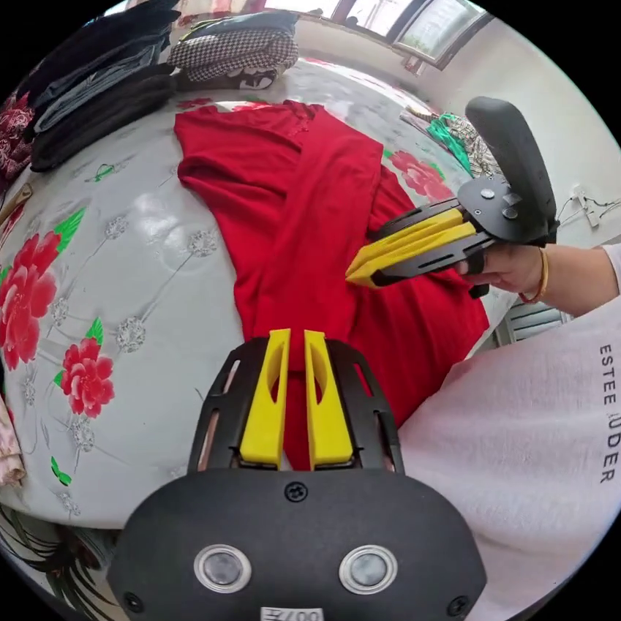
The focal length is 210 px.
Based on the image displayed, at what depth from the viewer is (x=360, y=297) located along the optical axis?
0.216 m

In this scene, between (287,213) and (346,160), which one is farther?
(346,160)

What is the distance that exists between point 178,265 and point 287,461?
216mm

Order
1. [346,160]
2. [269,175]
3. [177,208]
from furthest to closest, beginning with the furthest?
[346,160] > [269,175] > [177,208]

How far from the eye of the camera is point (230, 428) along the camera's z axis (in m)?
0.062

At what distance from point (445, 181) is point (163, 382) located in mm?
704

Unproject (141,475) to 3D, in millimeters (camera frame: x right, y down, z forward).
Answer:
(-152, 144, 104)

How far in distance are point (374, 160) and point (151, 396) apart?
0.461 meters

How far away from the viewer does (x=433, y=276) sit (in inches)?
10.50

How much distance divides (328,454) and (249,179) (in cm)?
27.9

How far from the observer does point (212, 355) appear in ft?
0.535

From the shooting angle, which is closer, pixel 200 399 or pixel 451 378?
pixel 200 399

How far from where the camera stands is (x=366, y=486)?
42 millimetres

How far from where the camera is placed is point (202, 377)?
0.507 feet

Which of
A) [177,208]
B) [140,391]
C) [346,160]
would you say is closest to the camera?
[140,391]

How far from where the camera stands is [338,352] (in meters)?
0.103

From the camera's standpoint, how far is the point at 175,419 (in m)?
0.135

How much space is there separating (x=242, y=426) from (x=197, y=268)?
17.3 centimetres

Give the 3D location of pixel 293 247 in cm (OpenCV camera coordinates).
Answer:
(-1.7, -6.6, 20.9)

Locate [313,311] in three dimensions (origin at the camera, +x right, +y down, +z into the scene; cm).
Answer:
(0.3, 0.0, 19.5)

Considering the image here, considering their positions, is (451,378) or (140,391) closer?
(140,391)

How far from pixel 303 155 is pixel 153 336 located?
1.018ft

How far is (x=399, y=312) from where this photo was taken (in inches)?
9.07
